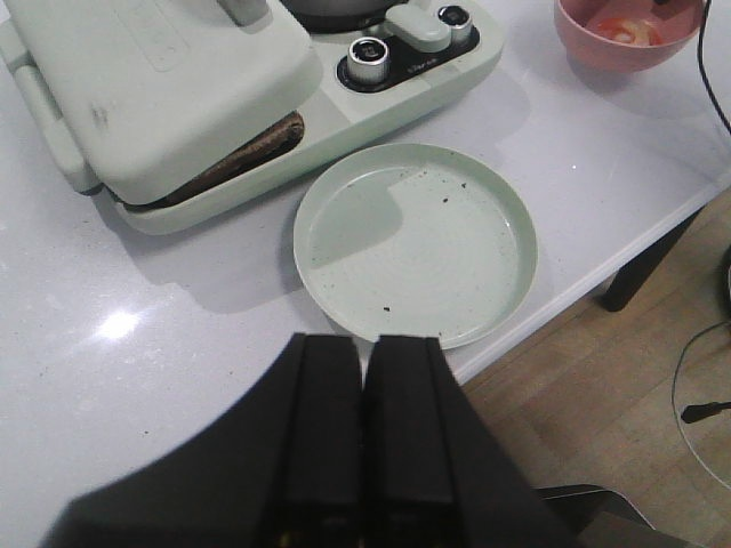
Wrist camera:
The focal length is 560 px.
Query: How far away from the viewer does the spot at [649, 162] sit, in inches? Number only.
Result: 19.3
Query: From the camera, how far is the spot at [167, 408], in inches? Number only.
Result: 14.6
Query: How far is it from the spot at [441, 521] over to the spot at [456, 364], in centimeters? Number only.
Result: 32.7
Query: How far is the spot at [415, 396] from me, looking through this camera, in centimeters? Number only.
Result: 9.3
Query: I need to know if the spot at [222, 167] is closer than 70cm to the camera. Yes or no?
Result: Yes.
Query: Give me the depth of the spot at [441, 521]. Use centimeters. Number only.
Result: 7.1
